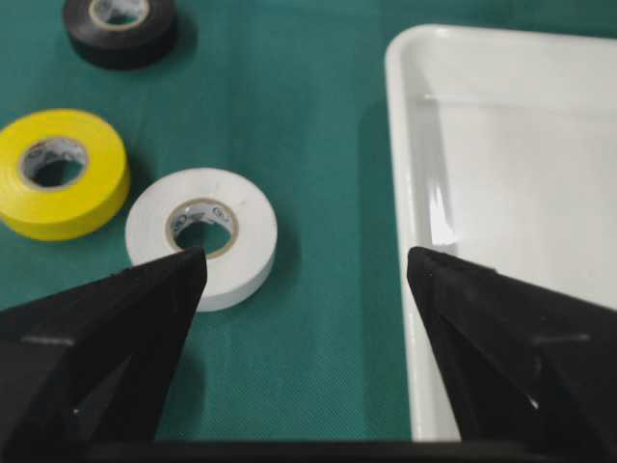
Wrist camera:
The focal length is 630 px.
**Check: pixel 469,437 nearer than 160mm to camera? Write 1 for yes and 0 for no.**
1

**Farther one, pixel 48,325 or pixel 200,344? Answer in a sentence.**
In terms of distance to the camera, between pixel 48,325 and pixel 200,344 the larger belongs to pixel 200,344.

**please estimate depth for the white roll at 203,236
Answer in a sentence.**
The white roll at 203,236 appears at a camera distance of 333mm.

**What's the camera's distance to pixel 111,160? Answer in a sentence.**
From the lens, pixel 111,160 is about 331mm away.

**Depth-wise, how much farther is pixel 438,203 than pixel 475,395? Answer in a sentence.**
The depth offset of pixel 438,203 relative to pixel 475,395 is 235mm.

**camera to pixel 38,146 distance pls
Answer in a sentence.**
The camera sees pixel 38,146 at a depth of 333mm.

